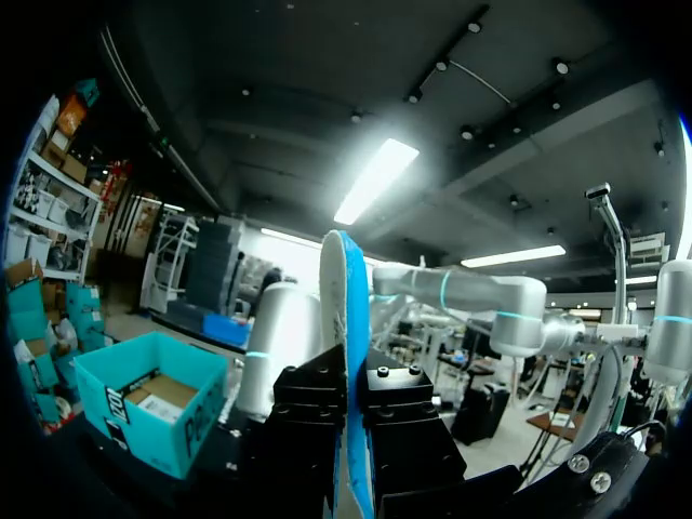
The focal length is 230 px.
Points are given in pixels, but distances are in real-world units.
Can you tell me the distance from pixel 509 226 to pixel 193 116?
474.0cm

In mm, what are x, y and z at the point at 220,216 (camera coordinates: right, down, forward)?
(-2890, -1076, 4329)

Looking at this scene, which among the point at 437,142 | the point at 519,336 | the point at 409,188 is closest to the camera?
the point at 519,336

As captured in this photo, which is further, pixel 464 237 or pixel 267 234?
pixel 267 234

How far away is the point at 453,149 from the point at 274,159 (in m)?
2.400

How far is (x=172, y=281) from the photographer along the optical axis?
3.321 metres

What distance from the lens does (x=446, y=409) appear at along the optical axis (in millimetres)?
1758

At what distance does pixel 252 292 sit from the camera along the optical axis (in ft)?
12.948

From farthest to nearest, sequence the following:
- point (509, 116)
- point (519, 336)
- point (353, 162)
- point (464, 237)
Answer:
1. point (464, 237)
2. point (353, 162)
3. point (509, 116)
4. point (519, 336)

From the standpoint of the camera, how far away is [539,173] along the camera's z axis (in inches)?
71.37

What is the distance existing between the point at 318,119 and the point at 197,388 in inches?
99.21

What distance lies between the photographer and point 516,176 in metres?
2.072

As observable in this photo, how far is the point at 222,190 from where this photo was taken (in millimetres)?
3535

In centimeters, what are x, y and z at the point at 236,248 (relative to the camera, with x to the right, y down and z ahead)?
(-96.5, -14.8, 173.1)

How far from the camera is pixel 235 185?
12.439ft

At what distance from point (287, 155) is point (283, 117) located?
2.314 ft

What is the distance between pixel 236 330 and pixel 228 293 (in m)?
0.532

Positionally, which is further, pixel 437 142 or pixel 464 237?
pixel 464 237

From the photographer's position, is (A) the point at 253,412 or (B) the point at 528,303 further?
(B) the point at 528,303

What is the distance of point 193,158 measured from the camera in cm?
259.0

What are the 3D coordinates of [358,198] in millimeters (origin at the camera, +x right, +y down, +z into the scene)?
(69, -743, 2444)

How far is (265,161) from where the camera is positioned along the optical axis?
2994 millimetres

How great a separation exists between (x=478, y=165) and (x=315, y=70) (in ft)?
5.876
